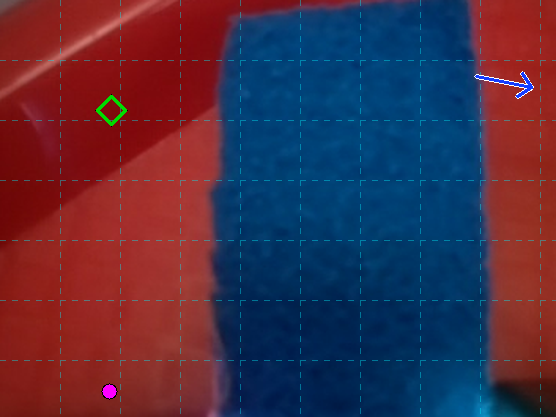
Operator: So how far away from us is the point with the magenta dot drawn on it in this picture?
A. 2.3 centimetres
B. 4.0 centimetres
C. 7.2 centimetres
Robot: C
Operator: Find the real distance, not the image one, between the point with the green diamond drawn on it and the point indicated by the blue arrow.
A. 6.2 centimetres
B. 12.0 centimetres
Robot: A
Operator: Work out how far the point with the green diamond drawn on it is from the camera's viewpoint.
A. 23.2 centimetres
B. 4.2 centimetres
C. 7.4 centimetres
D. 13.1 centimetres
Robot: C
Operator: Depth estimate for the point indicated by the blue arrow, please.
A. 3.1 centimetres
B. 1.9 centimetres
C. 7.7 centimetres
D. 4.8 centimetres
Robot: C
